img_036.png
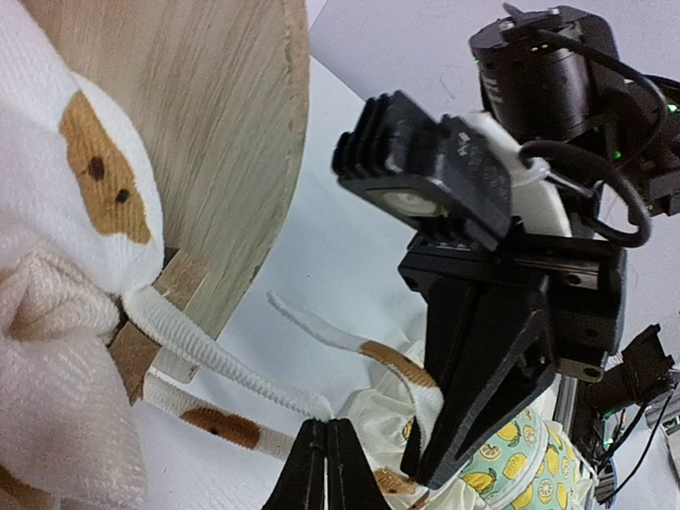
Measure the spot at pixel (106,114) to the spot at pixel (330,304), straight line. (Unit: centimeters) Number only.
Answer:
24.6
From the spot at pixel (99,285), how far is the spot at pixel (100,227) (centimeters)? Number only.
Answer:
1.4
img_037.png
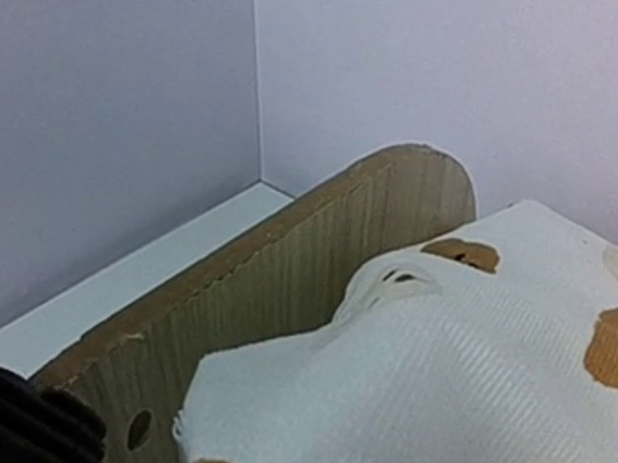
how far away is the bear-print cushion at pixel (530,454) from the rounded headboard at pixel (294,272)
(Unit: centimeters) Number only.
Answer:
14.1
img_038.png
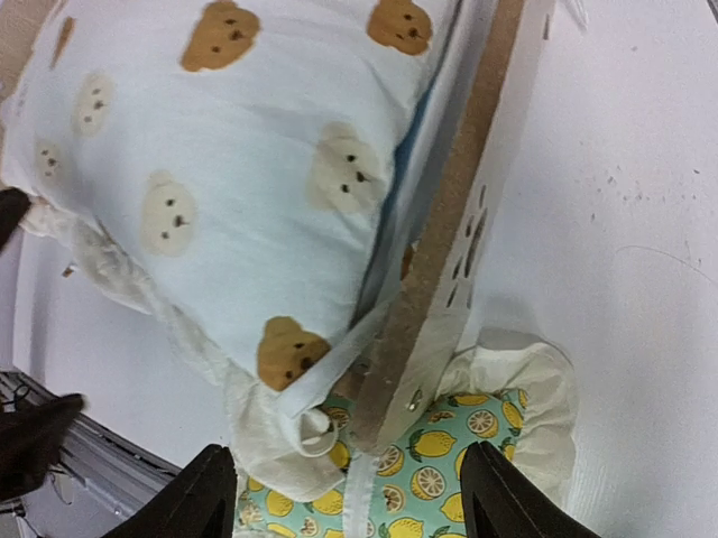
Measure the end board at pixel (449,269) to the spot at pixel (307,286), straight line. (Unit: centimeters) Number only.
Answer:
5.7
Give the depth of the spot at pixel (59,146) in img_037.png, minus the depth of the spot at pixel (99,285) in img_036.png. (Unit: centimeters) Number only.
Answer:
47.7
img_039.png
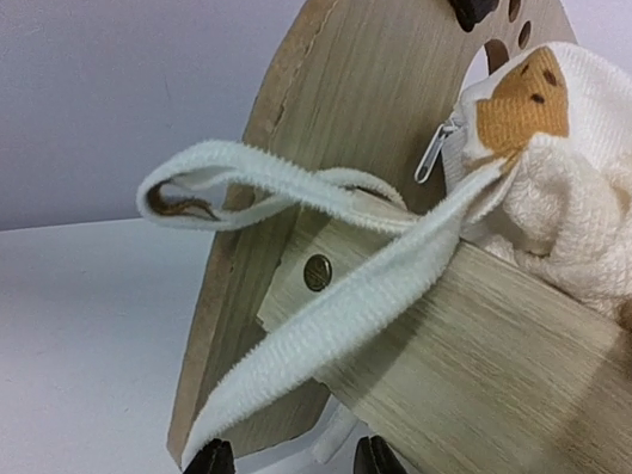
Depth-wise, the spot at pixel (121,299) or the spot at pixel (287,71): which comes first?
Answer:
spot at pixel (287,71)
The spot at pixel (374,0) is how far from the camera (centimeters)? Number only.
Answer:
9.8
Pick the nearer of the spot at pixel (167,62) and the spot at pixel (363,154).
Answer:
spot at pixel (363,154)
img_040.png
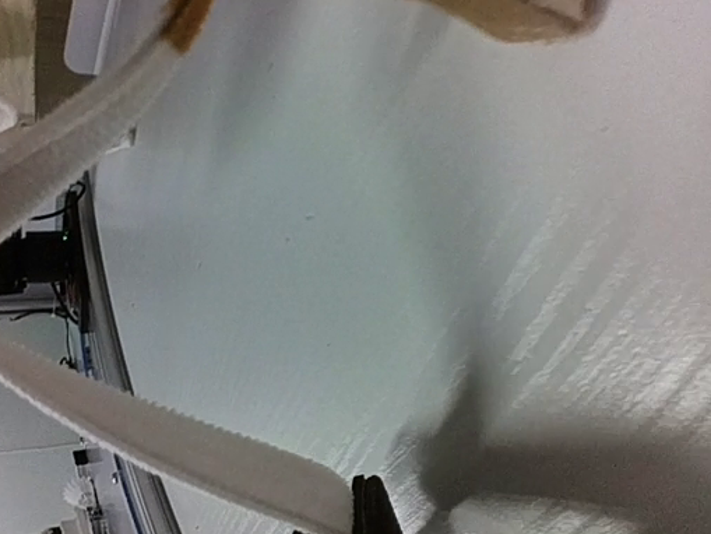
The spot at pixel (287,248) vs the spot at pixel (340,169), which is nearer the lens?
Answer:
spot at pixel (340,169)
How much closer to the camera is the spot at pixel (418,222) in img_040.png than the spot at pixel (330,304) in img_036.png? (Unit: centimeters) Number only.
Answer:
20.3
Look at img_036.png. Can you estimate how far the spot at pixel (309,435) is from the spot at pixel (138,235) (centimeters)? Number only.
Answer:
6.4
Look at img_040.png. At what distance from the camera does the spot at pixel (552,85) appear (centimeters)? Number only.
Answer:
6.7
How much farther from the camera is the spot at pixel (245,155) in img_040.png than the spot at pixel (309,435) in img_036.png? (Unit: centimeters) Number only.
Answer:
7.1
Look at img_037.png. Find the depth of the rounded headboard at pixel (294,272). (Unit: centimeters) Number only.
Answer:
24.8
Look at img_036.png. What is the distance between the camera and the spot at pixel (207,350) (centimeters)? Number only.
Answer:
8.8
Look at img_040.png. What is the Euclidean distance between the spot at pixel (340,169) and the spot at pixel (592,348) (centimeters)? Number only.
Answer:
7.1
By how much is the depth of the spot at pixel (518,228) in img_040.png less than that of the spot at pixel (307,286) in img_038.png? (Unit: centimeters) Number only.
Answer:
8.1
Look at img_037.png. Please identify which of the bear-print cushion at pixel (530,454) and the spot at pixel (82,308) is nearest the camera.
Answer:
bear-print cushion at pixel (530,454)
